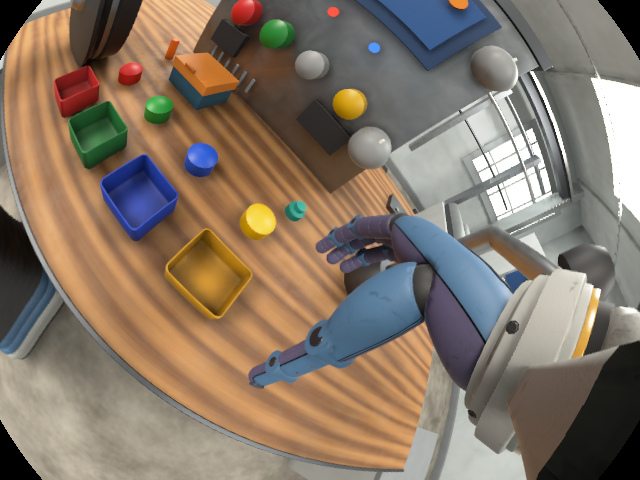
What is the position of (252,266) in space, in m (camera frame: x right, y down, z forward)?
(-0.115, 0.045, 0.363)

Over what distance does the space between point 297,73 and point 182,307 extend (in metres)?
0.519

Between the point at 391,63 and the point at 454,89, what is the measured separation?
13.5 cm

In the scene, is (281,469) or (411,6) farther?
(281,469)

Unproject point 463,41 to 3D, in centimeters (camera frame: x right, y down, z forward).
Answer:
(26.0, -36.0, 22.2)

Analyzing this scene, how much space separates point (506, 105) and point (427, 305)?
4097 mm

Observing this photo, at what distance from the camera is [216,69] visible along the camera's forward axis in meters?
0.366

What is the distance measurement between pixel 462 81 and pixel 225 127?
0.513 m

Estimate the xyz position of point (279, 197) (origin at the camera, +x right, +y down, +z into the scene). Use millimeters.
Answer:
(-87, -91, 462)

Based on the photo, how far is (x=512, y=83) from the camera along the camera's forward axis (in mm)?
205

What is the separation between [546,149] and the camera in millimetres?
2052

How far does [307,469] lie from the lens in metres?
0.758

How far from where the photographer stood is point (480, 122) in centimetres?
250.4

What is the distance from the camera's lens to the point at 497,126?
94.08 inches

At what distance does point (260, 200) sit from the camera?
0.425 m

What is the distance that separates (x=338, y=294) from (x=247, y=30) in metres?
0.690

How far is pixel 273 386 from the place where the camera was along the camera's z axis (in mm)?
300

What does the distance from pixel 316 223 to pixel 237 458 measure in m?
1.310

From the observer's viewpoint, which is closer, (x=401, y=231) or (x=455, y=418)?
(x=401, y=231)

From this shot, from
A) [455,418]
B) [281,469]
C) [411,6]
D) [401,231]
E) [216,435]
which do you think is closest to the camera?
[401,231]

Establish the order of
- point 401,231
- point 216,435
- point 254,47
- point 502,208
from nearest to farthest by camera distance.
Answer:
point 401,231, point 254,47, point 216,435, point 502,208

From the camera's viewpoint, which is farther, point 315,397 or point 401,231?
point 315,397

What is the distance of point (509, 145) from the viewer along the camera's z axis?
2406 millimetres
